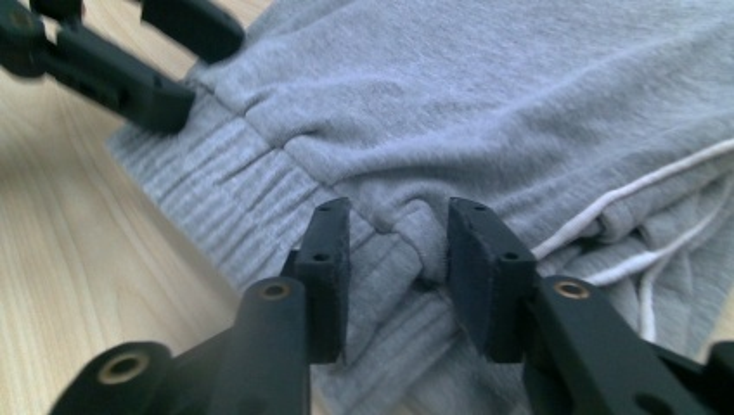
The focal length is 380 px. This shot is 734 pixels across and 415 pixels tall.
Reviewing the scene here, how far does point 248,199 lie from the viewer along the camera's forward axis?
11.8 centimetres

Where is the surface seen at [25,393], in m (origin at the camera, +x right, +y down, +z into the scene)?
(-0.122, 0.067, 0.135)

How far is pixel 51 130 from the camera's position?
0.220 meters

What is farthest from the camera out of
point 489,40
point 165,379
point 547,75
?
point 489,40

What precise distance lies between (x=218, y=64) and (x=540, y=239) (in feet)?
0.508

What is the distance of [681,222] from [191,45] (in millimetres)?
193

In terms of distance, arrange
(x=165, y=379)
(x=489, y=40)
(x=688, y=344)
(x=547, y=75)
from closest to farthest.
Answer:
(x=165, y=379)
(x=688, y=344)
(x=547, y=75)
(x=489, y=40)

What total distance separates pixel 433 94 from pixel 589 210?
6.2 cm

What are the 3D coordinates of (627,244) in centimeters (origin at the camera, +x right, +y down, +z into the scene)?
(6.4, 0.9, 9.1)

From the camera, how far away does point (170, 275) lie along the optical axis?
0.150 meters

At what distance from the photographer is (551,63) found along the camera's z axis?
0.123m

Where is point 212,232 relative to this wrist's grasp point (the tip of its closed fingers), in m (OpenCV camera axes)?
(-0.056, 0.001, 0.004)

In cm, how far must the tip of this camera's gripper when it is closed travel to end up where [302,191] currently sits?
3.1

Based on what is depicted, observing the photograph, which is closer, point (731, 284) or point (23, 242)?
point (731, 284)

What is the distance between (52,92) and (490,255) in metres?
0.296

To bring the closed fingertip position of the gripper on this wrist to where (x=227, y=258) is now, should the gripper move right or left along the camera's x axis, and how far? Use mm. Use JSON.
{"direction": "left", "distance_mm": 50}

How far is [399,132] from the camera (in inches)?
4.70

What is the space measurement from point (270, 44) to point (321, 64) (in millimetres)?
29

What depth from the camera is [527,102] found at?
109mm

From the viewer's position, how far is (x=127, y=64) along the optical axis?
0.129 meters

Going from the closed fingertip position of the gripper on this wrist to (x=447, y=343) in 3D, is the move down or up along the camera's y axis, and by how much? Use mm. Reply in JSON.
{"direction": "down", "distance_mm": 27}

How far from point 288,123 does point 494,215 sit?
0.078 meters

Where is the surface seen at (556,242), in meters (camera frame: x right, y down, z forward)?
(0.046, 0.009, 0.090)

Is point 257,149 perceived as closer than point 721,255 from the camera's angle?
No

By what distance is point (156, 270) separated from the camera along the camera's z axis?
5.99 inches

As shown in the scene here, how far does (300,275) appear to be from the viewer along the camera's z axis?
0.071 m
